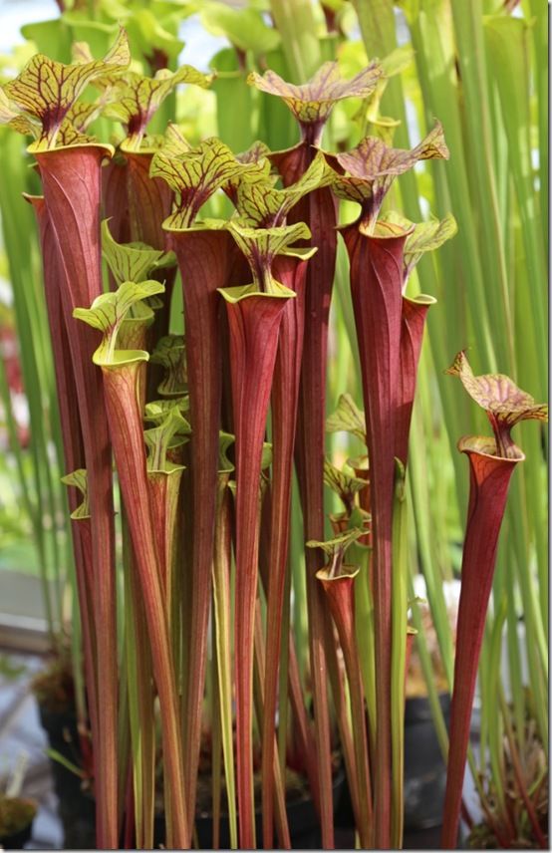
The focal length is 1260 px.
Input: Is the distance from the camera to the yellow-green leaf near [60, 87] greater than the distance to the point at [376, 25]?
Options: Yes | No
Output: No
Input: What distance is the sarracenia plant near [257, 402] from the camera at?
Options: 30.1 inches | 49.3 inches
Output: 30.1 inches
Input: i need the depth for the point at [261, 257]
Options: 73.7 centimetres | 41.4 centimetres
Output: 73.7 centimetres
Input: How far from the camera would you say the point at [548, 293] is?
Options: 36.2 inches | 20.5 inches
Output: 36.2 inches
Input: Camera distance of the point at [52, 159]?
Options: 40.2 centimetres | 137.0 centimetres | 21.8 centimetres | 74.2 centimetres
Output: 74.2 centimetres
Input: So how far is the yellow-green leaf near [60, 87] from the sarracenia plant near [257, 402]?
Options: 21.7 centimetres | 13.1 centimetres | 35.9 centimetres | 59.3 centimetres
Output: 21.7 centimetres
